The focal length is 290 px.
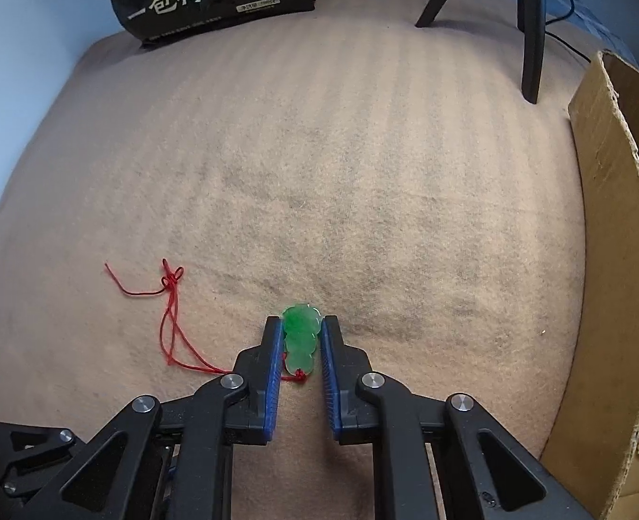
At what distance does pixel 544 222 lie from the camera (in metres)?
0.117

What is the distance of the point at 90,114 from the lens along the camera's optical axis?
230 millimetres

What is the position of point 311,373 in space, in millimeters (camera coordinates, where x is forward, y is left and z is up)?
(115, 3, -47)

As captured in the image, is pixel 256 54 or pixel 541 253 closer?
pixel 541 253

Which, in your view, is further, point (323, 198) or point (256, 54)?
point (256, 54)

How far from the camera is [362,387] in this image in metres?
0.076

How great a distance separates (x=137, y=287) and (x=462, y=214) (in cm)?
17.7

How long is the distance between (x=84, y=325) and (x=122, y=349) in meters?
0.044

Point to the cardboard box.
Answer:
(606, 267)

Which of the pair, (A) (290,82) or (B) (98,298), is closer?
(B) (98,298)

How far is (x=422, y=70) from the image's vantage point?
0.164m

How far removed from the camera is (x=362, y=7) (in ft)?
0.680

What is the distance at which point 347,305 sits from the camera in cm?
12.2

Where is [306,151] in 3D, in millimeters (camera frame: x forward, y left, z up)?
(152, 7, 59)

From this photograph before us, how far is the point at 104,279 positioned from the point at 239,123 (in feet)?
0.444

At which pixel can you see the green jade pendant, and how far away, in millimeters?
[301,338], 118 millimeters

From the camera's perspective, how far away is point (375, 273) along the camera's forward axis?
12.5cm

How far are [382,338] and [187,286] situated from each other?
9.7 cm

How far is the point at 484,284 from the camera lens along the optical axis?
11.5 centimetres
